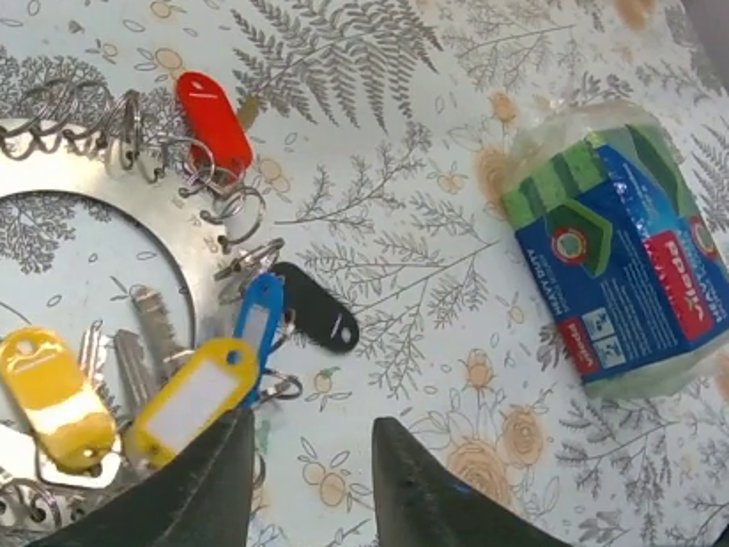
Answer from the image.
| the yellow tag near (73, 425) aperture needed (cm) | 2.0 |
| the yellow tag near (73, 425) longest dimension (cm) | 4.7 |
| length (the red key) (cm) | 4.6 |
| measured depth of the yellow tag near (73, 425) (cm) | 21.0 |
